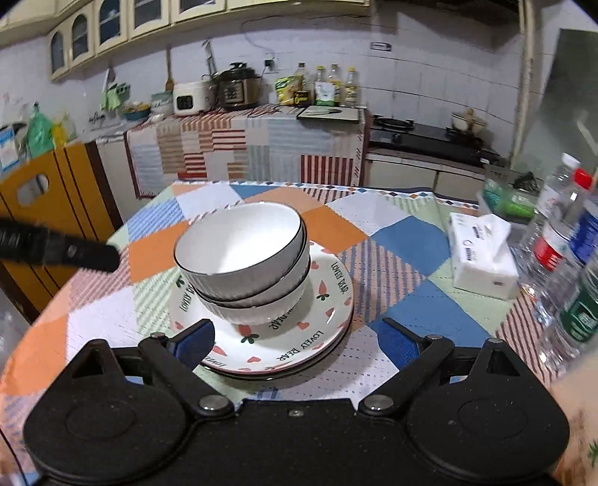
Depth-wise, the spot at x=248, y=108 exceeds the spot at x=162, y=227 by 898 millimetres.
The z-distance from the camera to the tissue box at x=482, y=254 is 321 millimetres.
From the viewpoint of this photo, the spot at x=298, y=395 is 252 millimetres away.
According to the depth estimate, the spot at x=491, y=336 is 280 millimetres from the camera.
